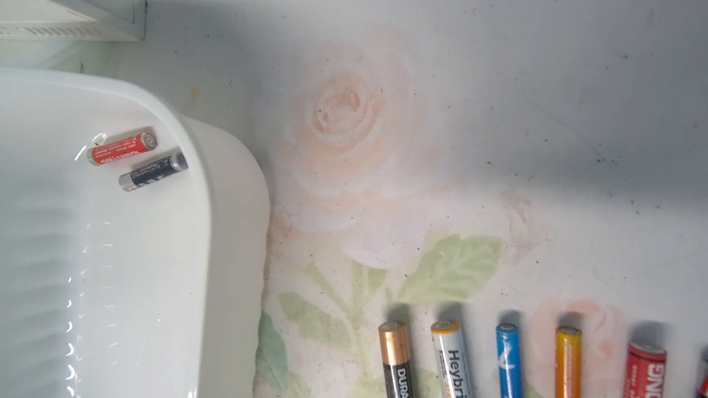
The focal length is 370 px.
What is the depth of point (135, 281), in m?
0.230
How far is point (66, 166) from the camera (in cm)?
22.8
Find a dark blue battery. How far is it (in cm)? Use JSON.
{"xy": [510, 369], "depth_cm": 16.8}
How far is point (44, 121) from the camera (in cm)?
20.0
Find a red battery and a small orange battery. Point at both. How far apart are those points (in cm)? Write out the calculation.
Red battery: at (139, 144), depth ≈ 21.3 cm
Small orange battery: at (569, 337), depth ≈ 16.2 cm
Gap across the image ≈ 23.5 cm
Depth gap = 21.3 - 16.2 = 5.1 cm
Straight-line distance = √(gap across the image² + depth gap²) = √(23.5² + 5.1²) = 24.0 cm
